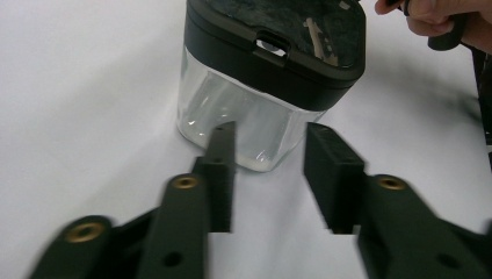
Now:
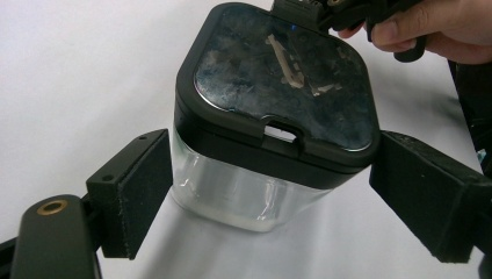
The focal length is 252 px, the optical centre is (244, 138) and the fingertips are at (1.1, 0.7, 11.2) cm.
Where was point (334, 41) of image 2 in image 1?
out of view
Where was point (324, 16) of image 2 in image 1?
out of view
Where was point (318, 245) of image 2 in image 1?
[307, 194]
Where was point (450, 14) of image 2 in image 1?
out of view
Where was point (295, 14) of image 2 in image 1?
out of view
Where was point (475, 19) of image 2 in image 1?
out of view
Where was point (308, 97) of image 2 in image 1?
[302, 24]
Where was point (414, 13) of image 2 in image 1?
out of view
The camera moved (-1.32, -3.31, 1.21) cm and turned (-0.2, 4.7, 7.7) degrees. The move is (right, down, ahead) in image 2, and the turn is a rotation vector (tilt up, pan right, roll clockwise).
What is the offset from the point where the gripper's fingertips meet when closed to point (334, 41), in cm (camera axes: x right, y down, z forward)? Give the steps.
Same point in image 1: out of view, so can't triangulate
Estimated depth ≈ 11.1 cm
Right of the camera = (x − centre x) × depth / focal length = (334 − 244) × 11.1 / 252 = 4.0 cm
Down from the camera = (y − centre y) × depth / focal length = (41 − 138) × 11.1 / 252 = -4.3 cm
From the fingertips = (right, down, depth) − fingertips = (4.0, -4.3, 11.1) − (1.1, 0.7, 11.2) = (2.9, -5.0, -0.1) cm
Is that point where the fingertips would close? no
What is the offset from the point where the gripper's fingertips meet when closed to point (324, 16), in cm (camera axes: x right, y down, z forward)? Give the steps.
Same point in image 1: out of view, so can't triangulate
Estimated depth ≈ 15.3 cm
Right of the camera = (x − centre x) × depth / focal length = (324 − 244) × 15.3 / 252 = 4.9 cm
Down from the camera = (y − centre y) × depth / focal length = (16 − 138) × 15.3 / 252 = -7.4 cm
From the fingertips = (right, down, depth) − fingertips = (4.9, -7.4, 15.3) − (1.1, 0.7, 11.2) = (3.8, -8.1, 4.1) cm
Is that point where the fingertips would close? no
